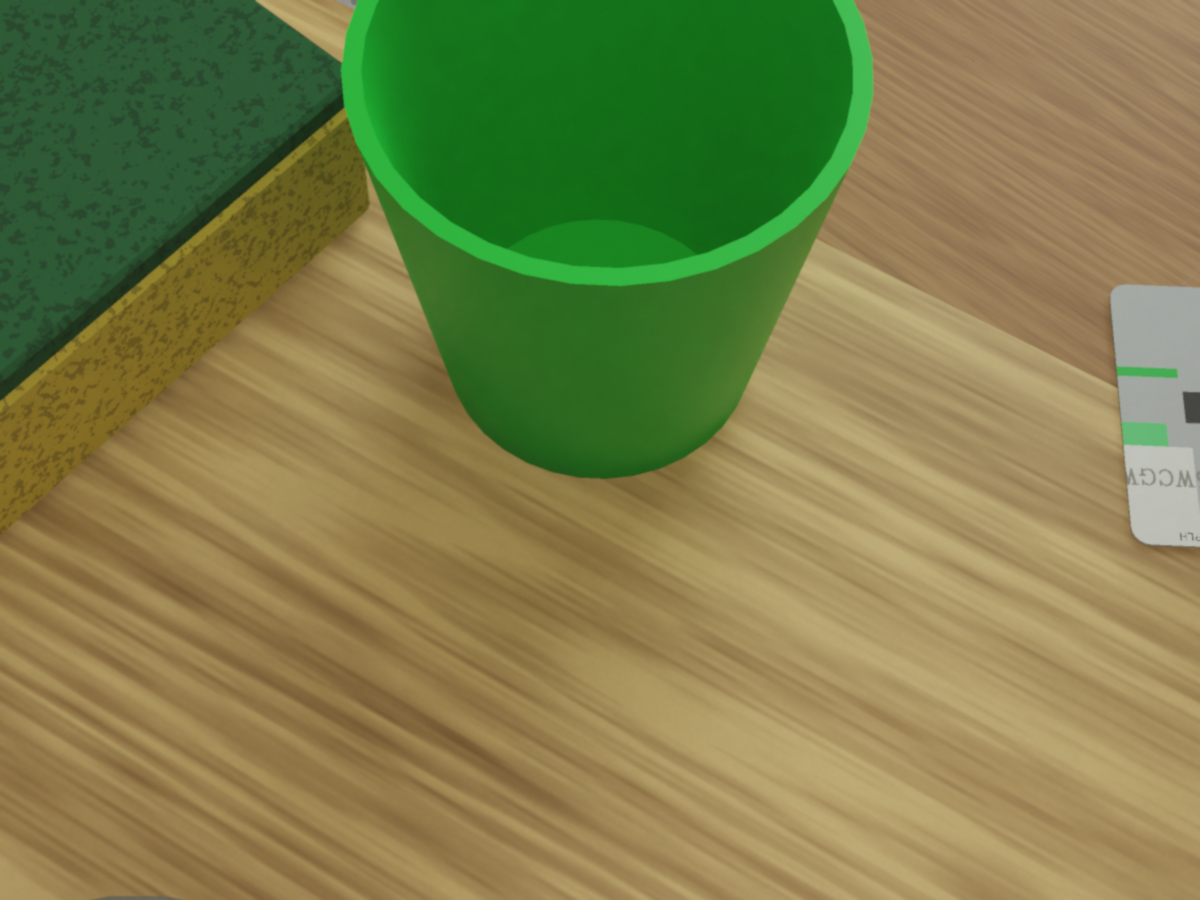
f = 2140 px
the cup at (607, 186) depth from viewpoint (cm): 39
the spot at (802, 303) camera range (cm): 39
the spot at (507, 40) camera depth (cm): 36
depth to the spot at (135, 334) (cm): 36
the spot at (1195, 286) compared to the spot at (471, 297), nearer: spot at (471, 297)
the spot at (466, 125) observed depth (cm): 36
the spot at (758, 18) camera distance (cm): 35
